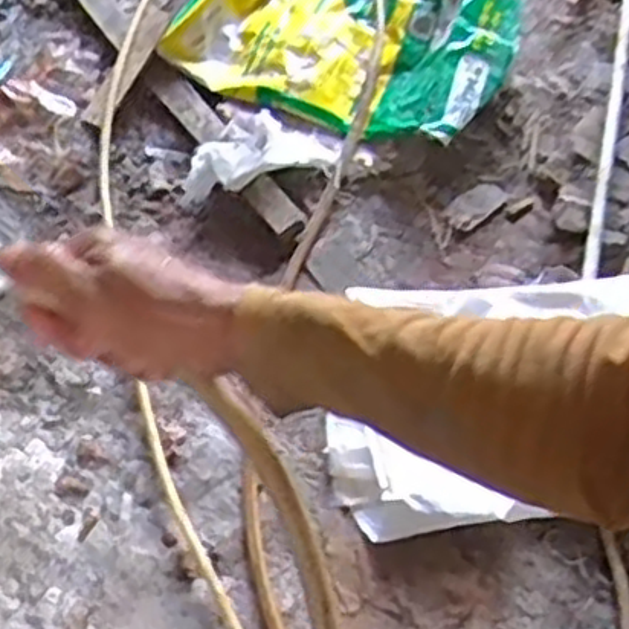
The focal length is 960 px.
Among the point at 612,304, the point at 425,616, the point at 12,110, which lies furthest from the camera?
the point at 12,110

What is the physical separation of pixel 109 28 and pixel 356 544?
3.447 ft

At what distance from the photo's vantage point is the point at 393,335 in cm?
44.0

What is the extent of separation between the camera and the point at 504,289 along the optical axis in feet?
4.97

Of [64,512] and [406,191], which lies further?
[406,191]

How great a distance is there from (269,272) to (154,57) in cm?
46.5

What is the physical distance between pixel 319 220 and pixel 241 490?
45.4cm

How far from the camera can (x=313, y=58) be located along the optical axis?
167.6 centimetres

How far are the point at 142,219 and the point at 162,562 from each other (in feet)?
1.84

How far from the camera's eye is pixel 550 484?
0.43m

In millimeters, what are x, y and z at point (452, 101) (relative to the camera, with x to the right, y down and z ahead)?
(232, -358, 1601)

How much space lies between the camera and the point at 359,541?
1.37m

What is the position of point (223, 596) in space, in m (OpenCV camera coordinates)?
(-0.126, 0.392, 1.338)

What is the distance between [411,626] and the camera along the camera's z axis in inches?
52.16

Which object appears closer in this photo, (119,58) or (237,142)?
(237,142)

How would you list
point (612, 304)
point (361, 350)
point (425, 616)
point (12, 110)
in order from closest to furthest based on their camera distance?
point (361, 350) < point (425, 616) < point (612, 304) < point (12, 110)

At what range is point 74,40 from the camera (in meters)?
1.77

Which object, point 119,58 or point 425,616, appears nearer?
point 425,616

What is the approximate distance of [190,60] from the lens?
1697mm

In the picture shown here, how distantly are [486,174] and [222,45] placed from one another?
53.1 centimetres

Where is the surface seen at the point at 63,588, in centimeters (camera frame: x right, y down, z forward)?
(-35.7, 39.0, 136.8)

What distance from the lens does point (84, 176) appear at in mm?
1623

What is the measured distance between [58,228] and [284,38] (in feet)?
1.73
